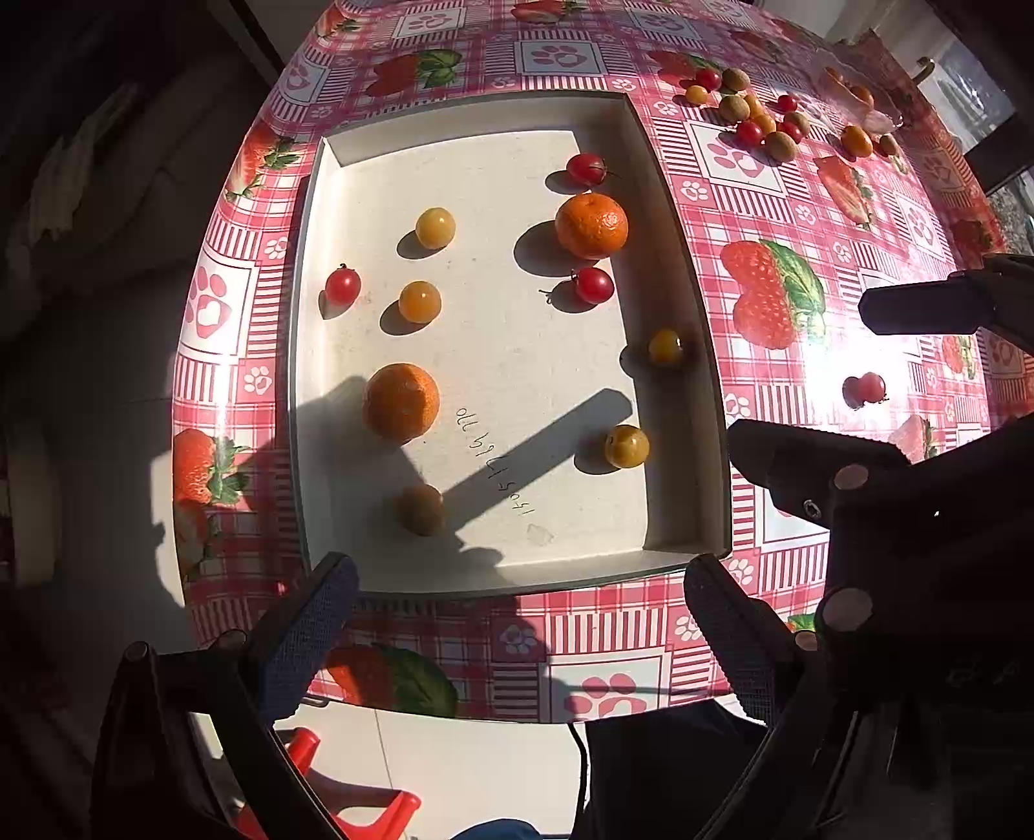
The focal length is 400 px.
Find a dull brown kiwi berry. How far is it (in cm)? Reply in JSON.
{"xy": [422, 509], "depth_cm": 18.4}
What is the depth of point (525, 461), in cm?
20.4
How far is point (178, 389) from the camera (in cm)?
16.6
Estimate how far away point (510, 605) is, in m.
0.203
